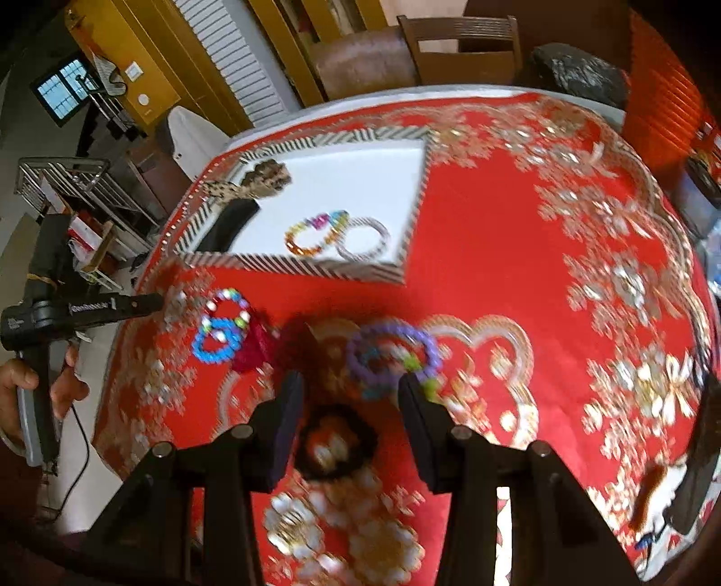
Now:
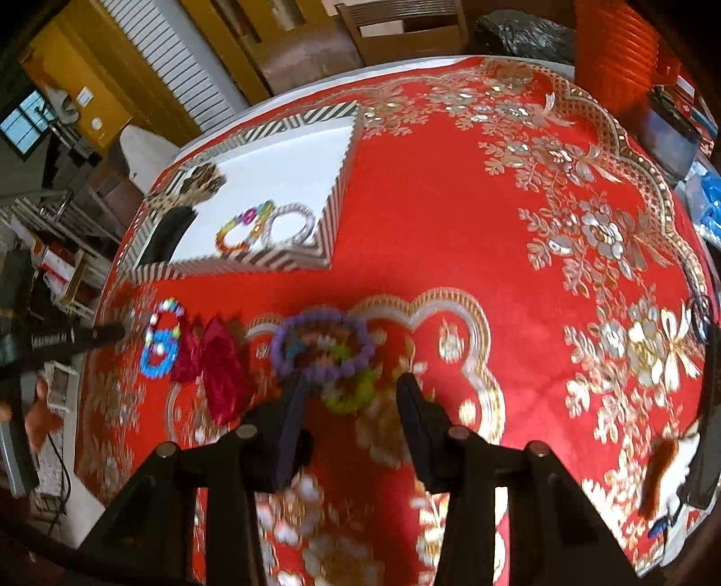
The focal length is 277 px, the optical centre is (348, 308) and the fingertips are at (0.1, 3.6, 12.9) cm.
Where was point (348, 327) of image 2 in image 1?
[419, 341]
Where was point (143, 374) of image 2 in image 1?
[197, 358]
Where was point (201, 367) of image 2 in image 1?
[268, 359]
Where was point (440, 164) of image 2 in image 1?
[501, 202]
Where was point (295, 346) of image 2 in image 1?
[370, 352]
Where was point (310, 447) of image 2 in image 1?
[374, 441]
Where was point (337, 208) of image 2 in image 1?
[411, 231]
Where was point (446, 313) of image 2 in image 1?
[500, 337]
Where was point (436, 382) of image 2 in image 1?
[486, 394]
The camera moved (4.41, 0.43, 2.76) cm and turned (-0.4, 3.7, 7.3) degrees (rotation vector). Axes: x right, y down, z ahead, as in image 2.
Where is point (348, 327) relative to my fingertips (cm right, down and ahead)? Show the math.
Same point in image 1: (419, 341)
Lens distortion: small
With the camera's turn undone = (419, 341) rotated by (0.4, -3.7, -7.3) degrees = (404, 331)
Disparity in x = 404 - 348 = 56 px
Pixels from centre = 404 - 348 = 56 px
Depth = (focal length * move right - pixels from centre * move ahead) / disparity = (277 * 4.41 - 56 * 2.76) / 56 = (1221.57 - 154.56) / 56 = 1067.01 / 56 = 19.1 cm
Right of the camera = (x - centre x) * depth / focal length = (348 - 348) * 19.1 / 277 = 0.0 cm
Down from the camera = (y - centre y) * depth / focal length = (327 - 308) * 19.1 / 277 = 1.3 cm
Offset = (right, down, depth) - fingertips = (0.0, 1.3, 19.1) - (0.1, 3.6, 12.9) = (-0.1, -2.3, 6.2) cm
Between the fingers? no
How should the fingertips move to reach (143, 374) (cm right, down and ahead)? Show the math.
Same point in image 1: (197, 358)
Lens distortion: too large to triangulate
Depth by eye ~ 24.2 cm
Right of the camera ~ -23.1 cm
Down from the camera ~ 7.5 cm
Offset = (right, down, depth) - fingertips = (-23.1, 7.5, 24.2) - (0.1, 3.6, 12.9) = (-23.2, 3.9, 11.3) cm
Between the fingers? no
